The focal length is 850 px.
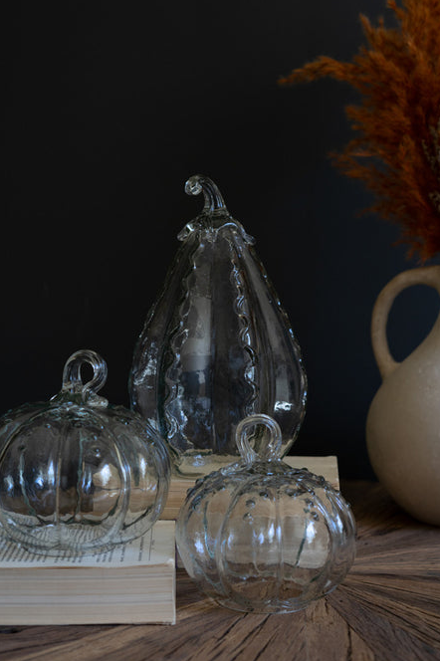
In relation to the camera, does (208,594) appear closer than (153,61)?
Yes

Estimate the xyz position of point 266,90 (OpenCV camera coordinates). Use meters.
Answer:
(0.06, -0.32, 1.13)

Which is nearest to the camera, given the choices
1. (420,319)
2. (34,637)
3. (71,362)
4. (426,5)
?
(34,637)

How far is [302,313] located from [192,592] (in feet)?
1.77

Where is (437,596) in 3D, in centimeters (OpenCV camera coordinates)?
(17, 21, 68)

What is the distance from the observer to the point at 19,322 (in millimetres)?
1210

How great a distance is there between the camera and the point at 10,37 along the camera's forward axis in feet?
3.87

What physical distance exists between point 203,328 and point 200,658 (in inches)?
13.9

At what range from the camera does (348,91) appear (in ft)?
3.66

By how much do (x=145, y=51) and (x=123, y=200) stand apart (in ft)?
0.67

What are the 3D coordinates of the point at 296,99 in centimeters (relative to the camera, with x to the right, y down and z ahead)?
(10, -31, 112)

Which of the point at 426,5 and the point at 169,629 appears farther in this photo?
the point at 426,5

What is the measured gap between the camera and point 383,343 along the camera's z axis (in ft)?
3.21

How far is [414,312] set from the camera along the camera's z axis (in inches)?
44.2

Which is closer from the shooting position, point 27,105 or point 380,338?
point 380,338

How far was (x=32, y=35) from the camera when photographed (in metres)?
1.17

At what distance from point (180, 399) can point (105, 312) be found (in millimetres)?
389

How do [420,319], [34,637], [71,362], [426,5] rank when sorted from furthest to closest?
[420,319] > [426,5] > [71,362] > [34,637]

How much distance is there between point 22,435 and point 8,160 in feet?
2.12

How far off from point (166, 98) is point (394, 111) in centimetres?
37

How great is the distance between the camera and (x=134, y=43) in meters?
1.16

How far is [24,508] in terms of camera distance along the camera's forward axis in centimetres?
63

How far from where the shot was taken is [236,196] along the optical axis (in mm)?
1137
